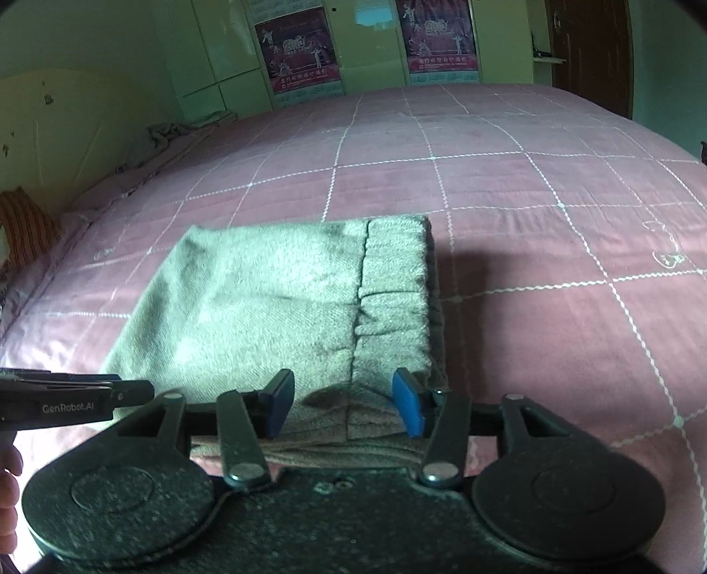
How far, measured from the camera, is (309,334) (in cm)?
20.9

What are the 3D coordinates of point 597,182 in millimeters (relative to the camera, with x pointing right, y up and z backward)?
(358, 161, -339)

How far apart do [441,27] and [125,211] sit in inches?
68.21

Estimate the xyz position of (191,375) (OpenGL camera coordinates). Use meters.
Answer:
(-0.119, -0.062, -0.234)

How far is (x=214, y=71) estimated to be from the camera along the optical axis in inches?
60.04

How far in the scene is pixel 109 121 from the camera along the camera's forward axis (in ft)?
3.578

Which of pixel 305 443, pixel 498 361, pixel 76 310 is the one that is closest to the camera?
pixel 305 443

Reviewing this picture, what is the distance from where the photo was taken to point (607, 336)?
0.624 ft

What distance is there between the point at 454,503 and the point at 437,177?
0.443m

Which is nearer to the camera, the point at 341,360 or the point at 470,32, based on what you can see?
the point at 341,360

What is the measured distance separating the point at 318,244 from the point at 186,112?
6.887 feet

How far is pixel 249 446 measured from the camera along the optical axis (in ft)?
0.212

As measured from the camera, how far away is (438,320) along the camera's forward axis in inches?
7.81

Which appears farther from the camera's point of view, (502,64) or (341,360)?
(502,64)

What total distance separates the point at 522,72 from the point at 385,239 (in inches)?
76.54

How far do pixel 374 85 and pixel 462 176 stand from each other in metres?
1.531

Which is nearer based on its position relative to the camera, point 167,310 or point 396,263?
point 396,263

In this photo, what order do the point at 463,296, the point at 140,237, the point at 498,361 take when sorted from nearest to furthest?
the point at 498,361, the point at 463,296, the point at 140,237

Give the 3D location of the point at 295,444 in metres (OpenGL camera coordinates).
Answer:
(-0.026, -0.080, -0.163)

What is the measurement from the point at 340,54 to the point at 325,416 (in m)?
1.892

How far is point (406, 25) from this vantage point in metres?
1.278

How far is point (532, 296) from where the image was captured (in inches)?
9.50

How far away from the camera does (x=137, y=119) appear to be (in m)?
1.283
